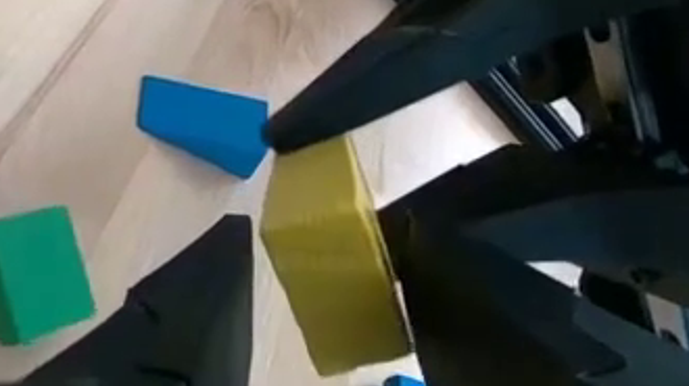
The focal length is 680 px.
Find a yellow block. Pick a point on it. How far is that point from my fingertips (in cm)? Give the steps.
Where the fingertips would meet: pixel (329, 235), depth ≈ 10.9 cm
Yellow block: pixel (320, 218), depth ≈ 9.6 cm
Forward = object depth − fingertip depth = 9.6 − 10.9 = -1.3 cm
Right of the fingertips ≈ -0.2 cm
Down from the fingertips ≈ -0.5 cm
Straight-line distance = √(forward² + right² + down²) = √((-1.3)² + (-0.2)² + (-0.5)²) = 1.4 cm
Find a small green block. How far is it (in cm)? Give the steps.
Position in the image: (28, 282)
Edge pixels: (7, 218), (41, 334)
Apparent size = √((41 − 7)² + (334 − 218)²) = 121 px
Physical size ≈ 3.7 cm
Distance from the camera = focal length × physical size / apparent size = 680 × 3.7 / 121 = 20.8 cm
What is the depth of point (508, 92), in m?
0.606
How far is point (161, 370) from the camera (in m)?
0.059
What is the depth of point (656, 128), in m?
0.151
